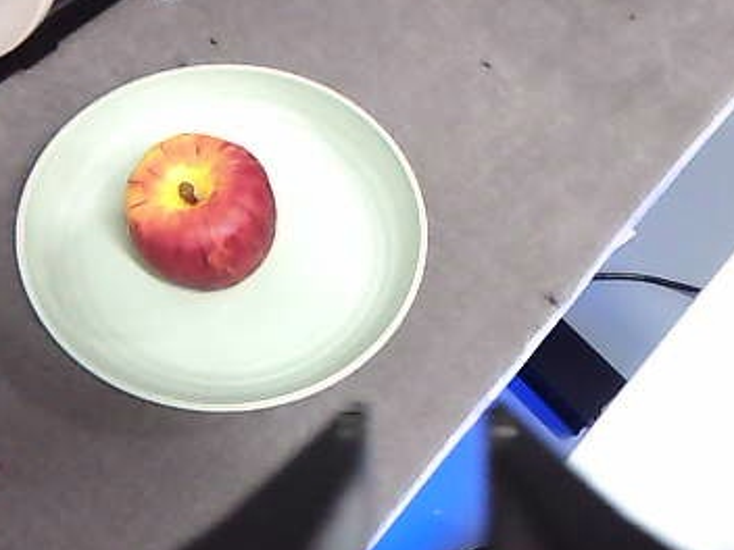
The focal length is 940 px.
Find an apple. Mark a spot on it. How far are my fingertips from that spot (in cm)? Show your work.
Where the fingertips would meet: pixel (425, 434), depth ≈ 13.3 cm
Apple: pixel (199, 211), depth ≈ 43.2 cm
Ahead = object depth − fingertip depth = 43.2 − 13.3 = 29.9 cm
Right of the fingertips ≈ -10.3 cm
Down from the fingertips ≈ -4.1 cm
Straight-line distance = √(ahead² + right² + down²) = √(29.9² + (-10.3)² + (-4.1)²) = 31.9 cm
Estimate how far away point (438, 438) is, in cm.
46.2
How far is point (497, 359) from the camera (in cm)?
48.6
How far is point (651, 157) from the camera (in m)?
0.56
